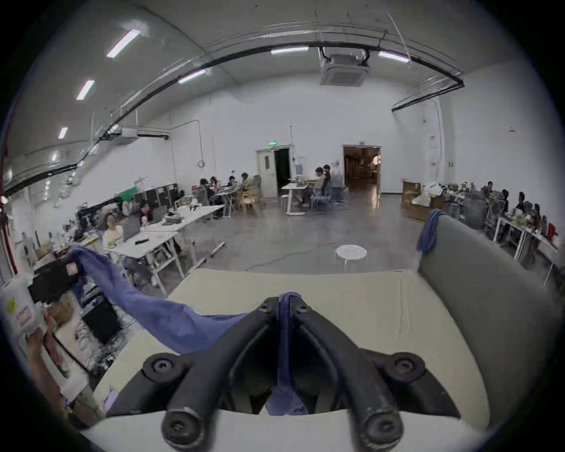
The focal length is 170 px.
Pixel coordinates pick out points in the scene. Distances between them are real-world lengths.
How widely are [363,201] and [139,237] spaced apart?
20.285 ft

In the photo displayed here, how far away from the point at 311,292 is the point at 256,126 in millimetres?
6811

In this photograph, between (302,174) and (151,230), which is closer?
(151,230)

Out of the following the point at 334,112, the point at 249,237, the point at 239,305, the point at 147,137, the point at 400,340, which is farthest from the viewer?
the point at 147,137

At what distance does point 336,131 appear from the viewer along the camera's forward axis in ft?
18.583

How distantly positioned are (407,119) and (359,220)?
5703 millimetres

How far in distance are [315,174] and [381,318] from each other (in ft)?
20.559

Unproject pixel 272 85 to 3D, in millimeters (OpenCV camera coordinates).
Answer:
(-422, -5764, 5272)

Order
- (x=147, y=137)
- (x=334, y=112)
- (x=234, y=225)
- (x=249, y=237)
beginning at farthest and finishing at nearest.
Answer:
(x=147, y=137) > (x=334, y=112) > (x=234, y=225) > (x=249, y=237)

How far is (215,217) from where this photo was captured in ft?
16.482

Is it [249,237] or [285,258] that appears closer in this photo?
[285,258]

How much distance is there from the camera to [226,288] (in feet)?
3.807

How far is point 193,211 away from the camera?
2576 millimetres

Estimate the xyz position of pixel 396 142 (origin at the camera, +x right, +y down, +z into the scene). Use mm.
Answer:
(4759, -3492, 5333)

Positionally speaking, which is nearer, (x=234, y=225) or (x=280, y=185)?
(x=234, y=225)

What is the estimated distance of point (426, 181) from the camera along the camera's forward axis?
541.3 centimetres

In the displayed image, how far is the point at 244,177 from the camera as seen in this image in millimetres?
5420

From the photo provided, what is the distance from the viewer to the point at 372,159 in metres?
6.130

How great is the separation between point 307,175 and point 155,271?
615.3 centimetres

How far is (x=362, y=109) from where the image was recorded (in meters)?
5.126

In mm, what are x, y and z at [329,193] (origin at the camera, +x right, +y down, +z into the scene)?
(1273, -900, 4389)

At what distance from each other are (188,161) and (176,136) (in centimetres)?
158.9

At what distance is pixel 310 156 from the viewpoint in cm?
618.7
